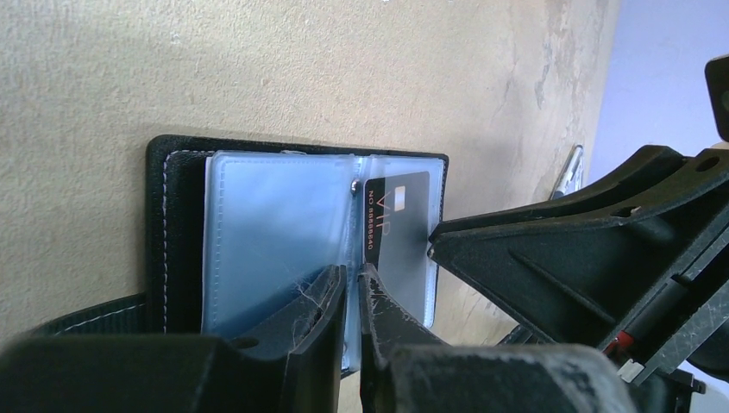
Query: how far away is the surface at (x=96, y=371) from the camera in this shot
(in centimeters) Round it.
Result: Approximately 3cm.
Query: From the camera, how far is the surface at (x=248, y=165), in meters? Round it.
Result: Approximately 0.10m.
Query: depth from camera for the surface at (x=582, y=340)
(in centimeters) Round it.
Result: Approximately 16cm.
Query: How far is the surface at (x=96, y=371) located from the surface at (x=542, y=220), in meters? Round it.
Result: Approximately 0.17m.
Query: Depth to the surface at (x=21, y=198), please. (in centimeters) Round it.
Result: Approximately 8cm.
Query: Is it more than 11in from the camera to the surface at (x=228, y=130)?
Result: No.
